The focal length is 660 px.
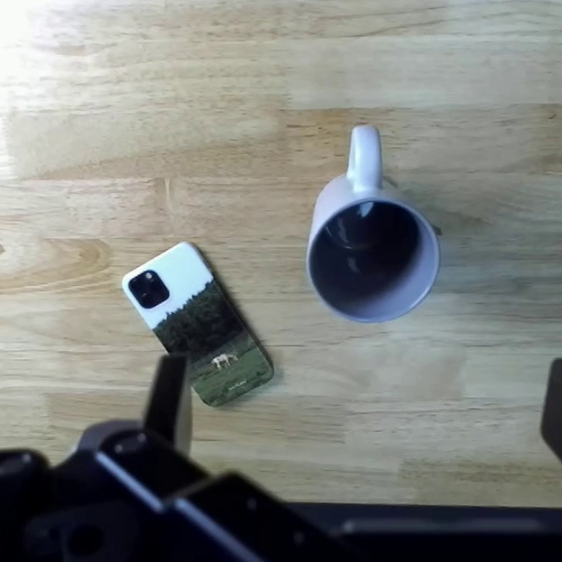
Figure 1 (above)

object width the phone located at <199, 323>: 77 millimeters
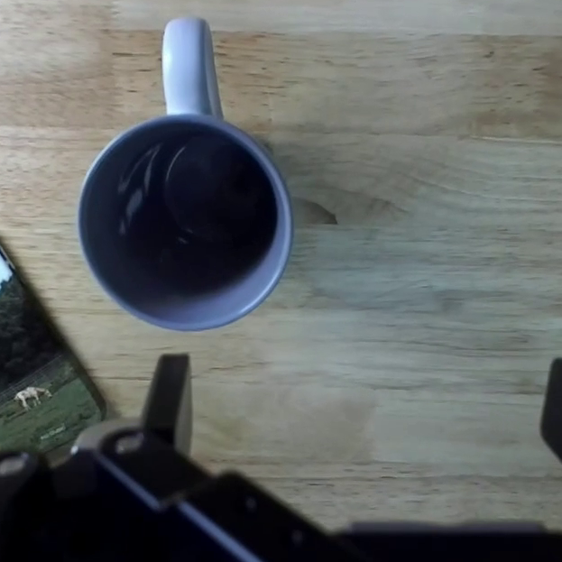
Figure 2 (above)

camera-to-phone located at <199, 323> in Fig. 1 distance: 578 millimeters
